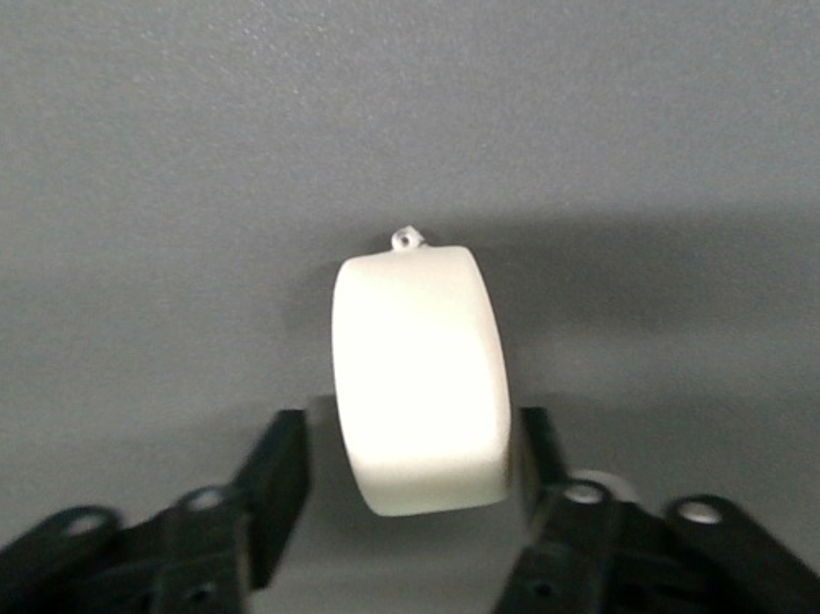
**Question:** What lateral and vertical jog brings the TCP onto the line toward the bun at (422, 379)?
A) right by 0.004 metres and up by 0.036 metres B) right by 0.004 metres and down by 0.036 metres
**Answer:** A

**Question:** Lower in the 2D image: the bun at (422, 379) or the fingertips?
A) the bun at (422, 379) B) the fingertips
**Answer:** B

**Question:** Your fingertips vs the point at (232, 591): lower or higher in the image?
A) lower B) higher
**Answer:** B

